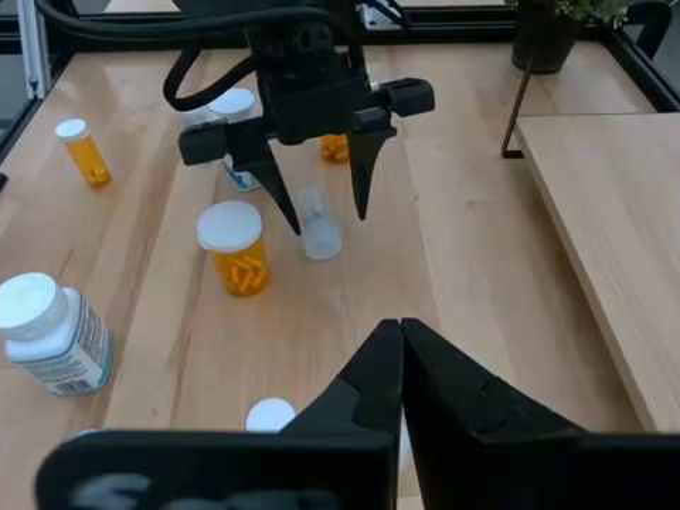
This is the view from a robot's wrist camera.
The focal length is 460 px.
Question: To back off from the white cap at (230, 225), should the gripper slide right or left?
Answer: Right

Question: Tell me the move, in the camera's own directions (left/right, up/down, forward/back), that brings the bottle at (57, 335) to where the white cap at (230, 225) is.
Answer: Right by 9.1cm, up by 6.9cm and forward by 5.2cm

